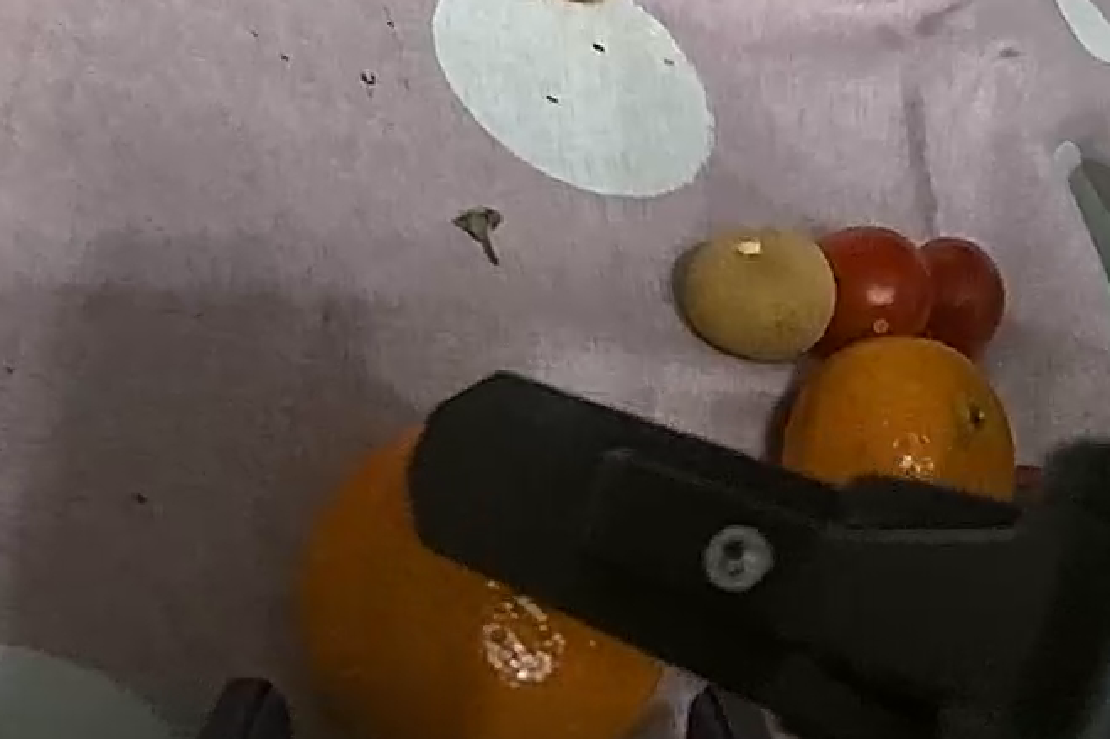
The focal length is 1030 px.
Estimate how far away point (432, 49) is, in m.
0.193
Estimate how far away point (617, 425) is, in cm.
9.1
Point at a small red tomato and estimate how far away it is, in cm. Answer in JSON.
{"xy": [881, 270], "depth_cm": 18.8}
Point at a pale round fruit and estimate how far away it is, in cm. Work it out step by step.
Location: (758, 292)
Endpoints: (677, 295), (836, 295)
Size in the image = 836 - 677 = 159 px
Physical size ≈ 2.9 cm
Depth = focal length × physical size / size in the image = 1030 × 2.9 / 159 = 18.8 cm
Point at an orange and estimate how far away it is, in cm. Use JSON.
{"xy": [450, 672], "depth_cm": 10.7}
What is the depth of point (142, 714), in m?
0.119
